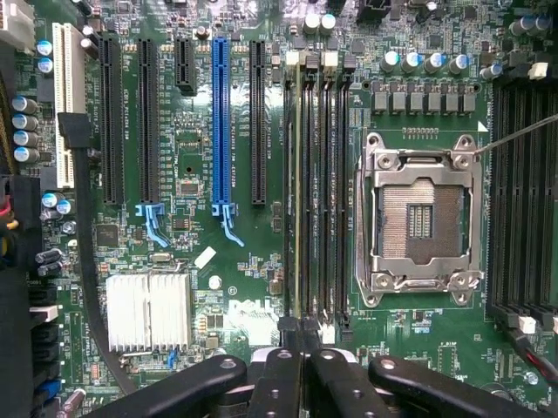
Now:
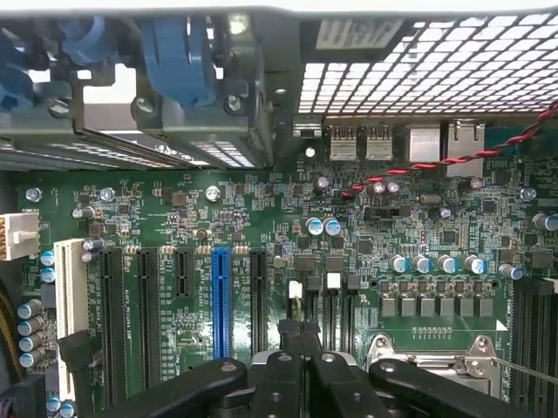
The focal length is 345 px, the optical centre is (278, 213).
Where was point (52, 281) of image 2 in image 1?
[50, 71]
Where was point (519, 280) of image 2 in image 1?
[498, 78]
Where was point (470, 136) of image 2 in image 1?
out of view
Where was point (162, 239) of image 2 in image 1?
[162, 38]
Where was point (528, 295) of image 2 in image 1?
[506, 93]
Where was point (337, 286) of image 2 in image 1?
[335, 65]
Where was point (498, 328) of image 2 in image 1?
[479, 129]
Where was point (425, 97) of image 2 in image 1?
out of view
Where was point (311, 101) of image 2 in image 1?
out of view
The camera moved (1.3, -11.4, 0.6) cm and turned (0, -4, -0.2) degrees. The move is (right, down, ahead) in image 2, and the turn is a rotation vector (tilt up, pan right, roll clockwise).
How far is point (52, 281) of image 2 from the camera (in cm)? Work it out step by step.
Same point in image 1: (50, 71)
Lens distortion: small
Corrected for the turn = (50, 71) rotated by (0, 4, 0.2) degrees = (84, 76)
Disparity in y = 76 − 281 = -205 px
Pixels from centre = 76 − 213 = -137 px
Depth = (focal length × move down − pixels from centre × move ahead) ÷ disparity = (345 × (-11.4) − (-137) × 0.6) ÷ (-205) = (-3933 − (-82.2)) ÷ (-205) = -3850.8 ÷ (-205) = 18.8 cm
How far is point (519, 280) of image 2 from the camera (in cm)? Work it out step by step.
Same point in image 1: (498, 78)
Lens distortion: small
Corrected for the turn = (498, 78) rotated by (0, 4, 0.2) degrees = (534, 72)
Disparity in y = 72 − 280 = -208 px
Pixels from centre = 72 − 213 = -141 px
Depth = (focal length × move down − pixels from centre × move ahead) ÷ disparity = (345 × (-11.4) − (-141) × 0.6) ÷ (-208) = (-3933 − (-84.6)) ÷ (-208) = -3848.4 ÷ (-208) = 18.5 cm
